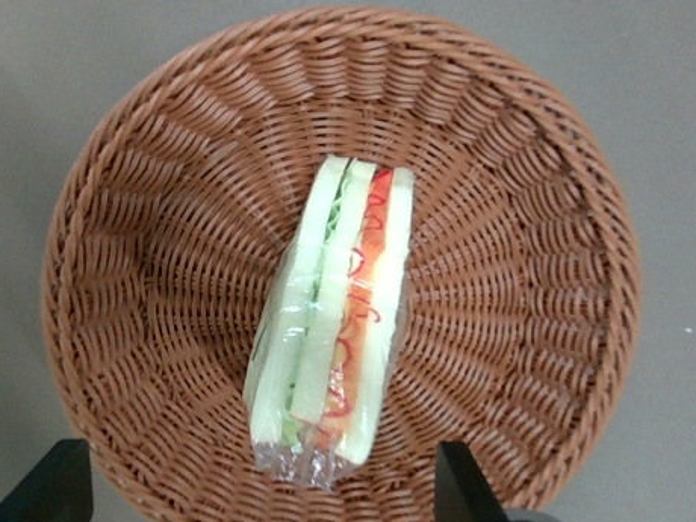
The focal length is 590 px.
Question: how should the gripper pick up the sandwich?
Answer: gently, by its sides, without squashing it

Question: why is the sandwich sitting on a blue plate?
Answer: it's not on a plate, it's in a brown woven basket

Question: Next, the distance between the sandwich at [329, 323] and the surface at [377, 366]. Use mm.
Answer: 27 mm

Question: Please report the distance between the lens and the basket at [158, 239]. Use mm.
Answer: 319 mm

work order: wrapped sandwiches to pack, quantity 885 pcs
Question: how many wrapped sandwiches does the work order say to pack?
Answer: 885 pcs

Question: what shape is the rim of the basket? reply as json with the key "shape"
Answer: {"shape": "round"}

